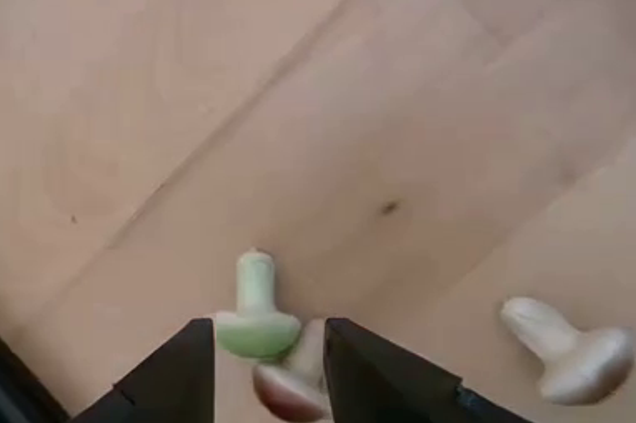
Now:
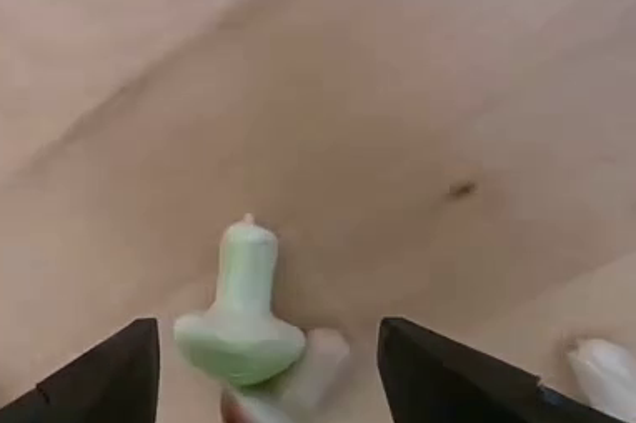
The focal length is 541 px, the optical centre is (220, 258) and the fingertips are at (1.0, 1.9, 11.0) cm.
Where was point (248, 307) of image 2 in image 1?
[256, 304]
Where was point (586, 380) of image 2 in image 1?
[515, 326]
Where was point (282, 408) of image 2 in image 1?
[290, 373]
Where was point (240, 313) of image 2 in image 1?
[251, 308]
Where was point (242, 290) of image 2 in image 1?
[254, 296]
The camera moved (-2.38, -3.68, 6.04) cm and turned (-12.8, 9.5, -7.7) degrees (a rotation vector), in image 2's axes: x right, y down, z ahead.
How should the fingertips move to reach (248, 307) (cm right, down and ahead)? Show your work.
In image 1: (256, 304)
Lens distortion: small
With the camera's turn undone = (256, 304) rotated by (12.8, -9.5, 7.7) degrees = (168, 181)
Disparity in y = 181 - 307 = -126 px
Pixels from centre = 181 - 258 = -77 px
Depth = (focal length * move down - pixels from centre * move ahead) / disparity = (541 * (-3.68) - (-77) * 6.04) / (-126) = (-1990.88 - (-465.08)) / (-126) = -1525.8 / (-126) = 12.1 cm
Right of the camera = (x - centre x) * depth / focal length = (248 - 220) * 12.1 / 541 = 0.6 cm
Down from the camera = (y - centre y) * depth / focal length = (307 - 258) * 12.1 / 541 = 1.1 cm
From the fingertips = (right, down, depth) - fingertips = (0.6, 1.1, 12.1) - (1.0, 1.9, 11.0) = (-0.4, -0.8, 1.1) cm
Is that point where the fingertips would close? maybe
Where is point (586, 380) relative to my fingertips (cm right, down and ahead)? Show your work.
In image 1: (515, 326)
Lens distortion: small
With the camera's turn undone = (515, 326) rotated by (12.8, -9.5, 7.7) degrees = (402, 234)
Disparity in x = 402 - 586 = -184 px
Pixels from centre = 402 - 220 = 182 px
Depth = (focal length * move right - pixels from centre * move ahead) / disparity = (541 * (-2.38) - 182 * 6.04) / (-184) = (-1287.58 - 1099.28) / (-184) = -2386.86 / (-184) = 13.0 cm
Right of the camera = (x - centre x) * depth / focal length = (586 - 220) * 13.0 / 541 = 8.8 cm
Down from the camera = (y - centre y) * depth / focal length = (380 - 258) * 13.0 / 541 = 2.9 cm
From the fingertips = (right, down, depth) - fingertips = (8.8, 2.9, 13.0) - (1.0, 1.9, 11.0) = (7.8, 1.0, 2.0) cm
Is that point where the fingertips would close? no
